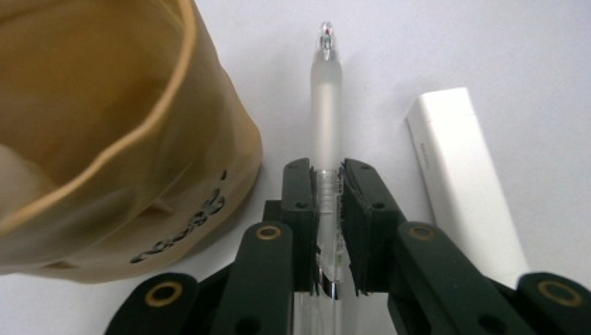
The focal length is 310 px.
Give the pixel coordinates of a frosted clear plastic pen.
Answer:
(325,104)

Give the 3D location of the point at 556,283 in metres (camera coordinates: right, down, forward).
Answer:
(0.048, 0.022, 0.056)

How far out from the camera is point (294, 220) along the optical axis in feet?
0.25

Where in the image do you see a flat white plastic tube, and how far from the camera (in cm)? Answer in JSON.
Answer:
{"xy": [462, 182], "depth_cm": 10.4}

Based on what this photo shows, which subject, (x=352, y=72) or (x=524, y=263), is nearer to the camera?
(x=524, y=263)

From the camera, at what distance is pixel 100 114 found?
0.402 ft

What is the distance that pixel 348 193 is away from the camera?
0.290 feet

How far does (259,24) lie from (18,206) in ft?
0.42

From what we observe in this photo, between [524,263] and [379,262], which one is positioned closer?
[379,262]

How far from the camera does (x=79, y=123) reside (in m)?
0.12

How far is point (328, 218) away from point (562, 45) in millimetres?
142

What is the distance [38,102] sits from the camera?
9.9cm

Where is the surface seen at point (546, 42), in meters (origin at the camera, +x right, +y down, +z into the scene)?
(0.116, -0.057, 0.140)

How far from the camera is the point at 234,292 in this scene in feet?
0.18

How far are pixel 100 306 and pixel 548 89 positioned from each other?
0.686 feet

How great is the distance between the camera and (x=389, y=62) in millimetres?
141

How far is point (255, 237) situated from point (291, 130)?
0.07 meters

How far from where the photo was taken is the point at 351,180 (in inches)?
3.55

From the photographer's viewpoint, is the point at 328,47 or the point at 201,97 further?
the point at 328,47
